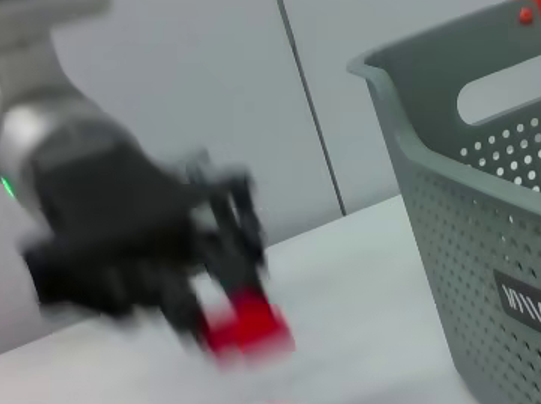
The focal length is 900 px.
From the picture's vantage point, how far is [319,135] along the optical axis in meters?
0.863

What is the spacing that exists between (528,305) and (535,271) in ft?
0.086

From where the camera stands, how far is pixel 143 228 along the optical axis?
42.2 cm

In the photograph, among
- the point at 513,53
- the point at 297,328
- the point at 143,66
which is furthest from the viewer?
the point at 143,66

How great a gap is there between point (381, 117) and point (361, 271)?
0.297 metres

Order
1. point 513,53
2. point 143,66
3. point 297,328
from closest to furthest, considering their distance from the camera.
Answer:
point 513,53 → point 297,328 → point 143,66

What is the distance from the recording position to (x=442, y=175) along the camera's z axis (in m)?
0.386

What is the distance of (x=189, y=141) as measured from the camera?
844mm

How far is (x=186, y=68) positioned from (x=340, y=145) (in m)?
0.164

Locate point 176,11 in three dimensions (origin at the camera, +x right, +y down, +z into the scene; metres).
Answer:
(-0.082, -0.168, 0.807)

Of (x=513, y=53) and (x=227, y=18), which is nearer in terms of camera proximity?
(x=513, y=53)

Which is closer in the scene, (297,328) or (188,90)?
(297,328)

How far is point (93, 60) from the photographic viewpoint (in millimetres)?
809

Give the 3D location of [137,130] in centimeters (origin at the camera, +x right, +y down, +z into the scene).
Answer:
(-11.9, -6.4, 83.1)

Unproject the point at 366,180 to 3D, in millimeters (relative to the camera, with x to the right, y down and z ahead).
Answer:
(94, -21, 883)

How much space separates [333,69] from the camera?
2.779ft

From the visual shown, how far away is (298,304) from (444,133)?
0.238 meters

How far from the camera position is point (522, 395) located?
0.419m

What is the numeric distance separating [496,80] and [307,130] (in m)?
0.198

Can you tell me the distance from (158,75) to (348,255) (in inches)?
9.24

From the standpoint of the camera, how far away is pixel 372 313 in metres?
0.657

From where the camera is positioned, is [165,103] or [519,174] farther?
[165,103]

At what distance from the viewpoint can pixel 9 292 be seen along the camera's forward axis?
2.818ft
